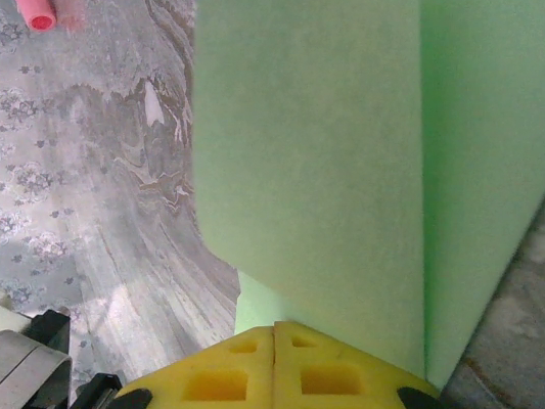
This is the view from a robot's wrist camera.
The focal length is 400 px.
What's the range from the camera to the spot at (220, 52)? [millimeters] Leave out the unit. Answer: 92
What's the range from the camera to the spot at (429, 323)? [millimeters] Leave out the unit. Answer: 64
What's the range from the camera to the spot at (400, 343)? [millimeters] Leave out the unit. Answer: 70
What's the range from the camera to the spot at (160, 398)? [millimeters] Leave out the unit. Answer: 62
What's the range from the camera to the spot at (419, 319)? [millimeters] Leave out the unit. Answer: 66
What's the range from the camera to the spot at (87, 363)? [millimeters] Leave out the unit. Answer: 693
